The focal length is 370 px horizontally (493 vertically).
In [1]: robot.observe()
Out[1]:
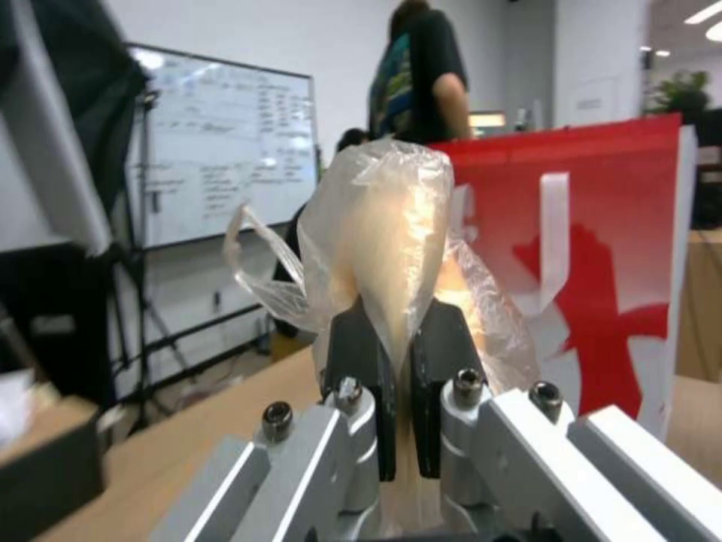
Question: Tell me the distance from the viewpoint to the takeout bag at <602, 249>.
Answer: 0.360 m

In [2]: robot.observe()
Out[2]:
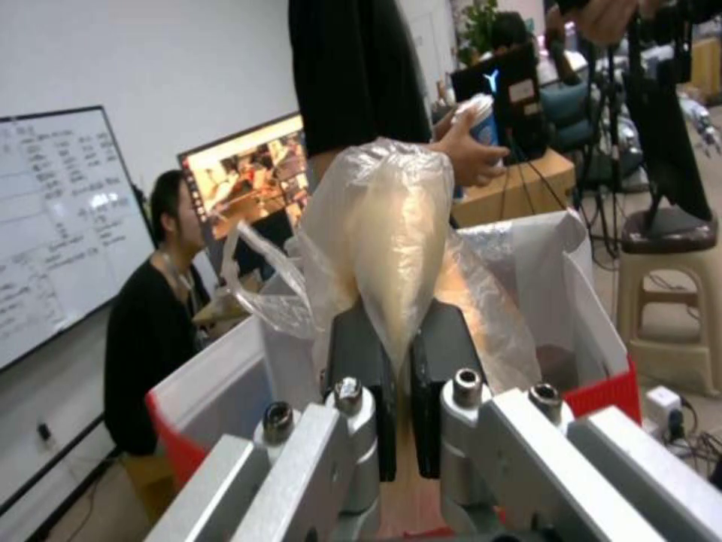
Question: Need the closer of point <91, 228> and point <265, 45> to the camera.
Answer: point <91, 228>

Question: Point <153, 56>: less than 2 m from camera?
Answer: no

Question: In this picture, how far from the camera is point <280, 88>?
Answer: 4.349 m

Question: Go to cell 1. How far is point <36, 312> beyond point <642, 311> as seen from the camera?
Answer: 1.546 m

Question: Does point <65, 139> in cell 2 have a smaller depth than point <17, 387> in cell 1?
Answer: no

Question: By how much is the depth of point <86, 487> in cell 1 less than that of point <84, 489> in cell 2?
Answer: 1.744 m

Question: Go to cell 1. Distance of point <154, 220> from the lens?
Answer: 2.183 m

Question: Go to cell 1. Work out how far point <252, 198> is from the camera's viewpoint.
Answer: 2.658 m

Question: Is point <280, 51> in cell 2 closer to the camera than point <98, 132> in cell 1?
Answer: no

